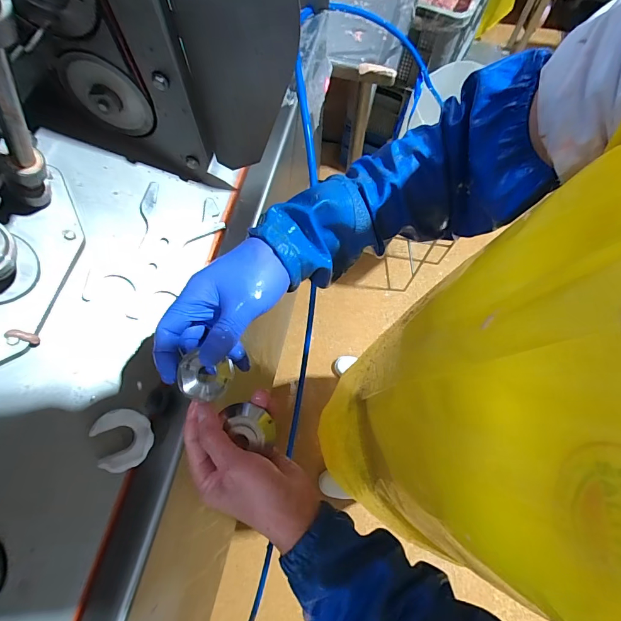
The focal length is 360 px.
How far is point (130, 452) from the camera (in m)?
0.396
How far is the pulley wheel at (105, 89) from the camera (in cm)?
43.4
